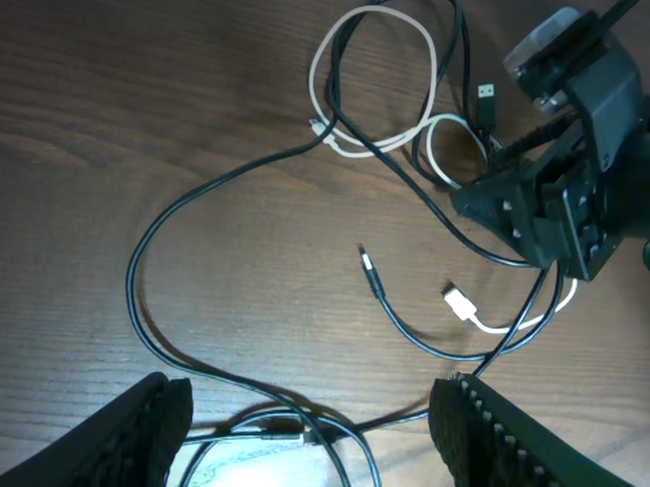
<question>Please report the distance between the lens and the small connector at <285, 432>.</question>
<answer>12.0 inches</answer>
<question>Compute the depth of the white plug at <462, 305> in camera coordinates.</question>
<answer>13.9 inches</answer>
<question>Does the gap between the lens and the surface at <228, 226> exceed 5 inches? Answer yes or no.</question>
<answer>yes</answer>
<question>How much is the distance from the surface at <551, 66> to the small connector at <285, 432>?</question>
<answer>10.7 inches</answer>
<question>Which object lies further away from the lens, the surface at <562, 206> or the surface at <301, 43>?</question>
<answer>the surface at <301, 43></answer>
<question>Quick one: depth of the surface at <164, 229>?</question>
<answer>11.7 inches</answer>
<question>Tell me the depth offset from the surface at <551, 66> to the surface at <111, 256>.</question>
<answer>2.7 inches</answer>
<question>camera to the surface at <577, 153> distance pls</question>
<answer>9.5 inches</answer>
